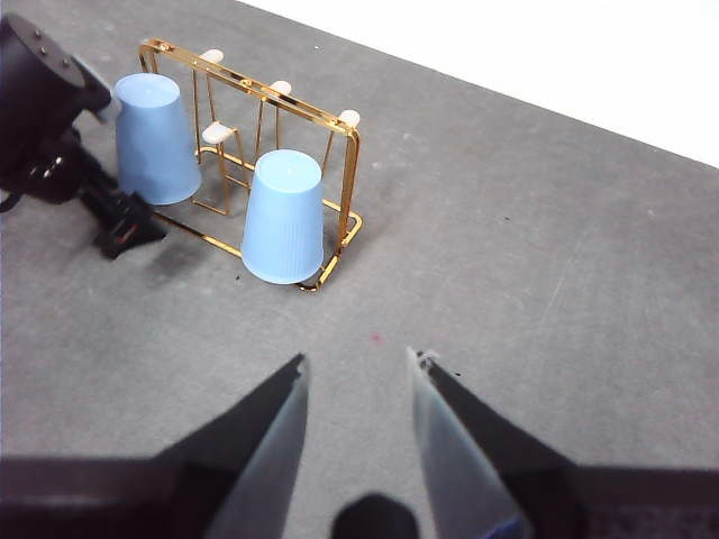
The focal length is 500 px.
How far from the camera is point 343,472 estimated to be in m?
0.43

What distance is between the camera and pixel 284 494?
10.6 centimetres

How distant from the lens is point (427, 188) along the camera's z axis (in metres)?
0.66

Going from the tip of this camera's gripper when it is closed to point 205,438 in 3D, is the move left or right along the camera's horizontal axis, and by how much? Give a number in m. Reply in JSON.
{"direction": "left", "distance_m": 0.027}

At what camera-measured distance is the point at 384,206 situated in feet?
2.06

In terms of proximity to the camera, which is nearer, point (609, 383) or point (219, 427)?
point (219, 427)

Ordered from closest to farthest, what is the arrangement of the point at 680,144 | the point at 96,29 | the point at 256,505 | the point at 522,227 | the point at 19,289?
1. the point at 256,505
2. the point at 19,289
3. the point at 522,227
4. the point at 96,29
5. the point at 680,144

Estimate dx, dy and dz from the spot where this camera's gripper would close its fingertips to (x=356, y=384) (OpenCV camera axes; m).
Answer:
(-0.011, 0.085, 0.345)

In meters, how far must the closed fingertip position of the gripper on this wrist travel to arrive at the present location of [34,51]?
0.33

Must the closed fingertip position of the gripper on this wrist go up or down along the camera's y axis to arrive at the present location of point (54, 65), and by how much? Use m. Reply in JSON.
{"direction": "up", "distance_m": 0.162}

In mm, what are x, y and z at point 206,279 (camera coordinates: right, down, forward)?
(-166, 12, 520)

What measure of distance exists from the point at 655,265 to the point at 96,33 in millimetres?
831

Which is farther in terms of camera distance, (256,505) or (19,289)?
(19,289)

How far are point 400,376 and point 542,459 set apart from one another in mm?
416

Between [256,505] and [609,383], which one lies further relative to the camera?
[609,383]

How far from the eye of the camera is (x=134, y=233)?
1.479ft

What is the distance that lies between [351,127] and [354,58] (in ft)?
1.41

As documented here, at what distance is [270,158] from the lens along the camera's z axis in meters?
0.43

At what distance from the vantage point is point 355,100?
0.75 metres

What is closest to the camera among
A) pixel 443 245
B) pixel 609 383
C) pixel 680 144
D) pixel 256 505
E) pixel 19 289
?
pixel 256 505

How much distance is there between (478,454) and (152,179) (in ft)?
1.54

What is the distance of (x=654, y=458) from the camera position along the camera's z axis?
0.48m

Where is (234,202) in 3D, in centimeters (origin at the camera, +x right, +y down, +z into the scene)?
(-15.6, -7.6, 58.9)

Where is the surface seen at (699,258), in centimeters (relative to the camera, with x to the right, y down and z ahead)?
(42.9, -1.2, 66.0)

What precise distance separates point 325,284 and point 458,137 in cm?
33.4

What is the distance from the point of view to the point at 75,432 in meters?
0.41

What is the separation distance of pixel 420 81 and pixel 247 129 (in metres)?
0.30
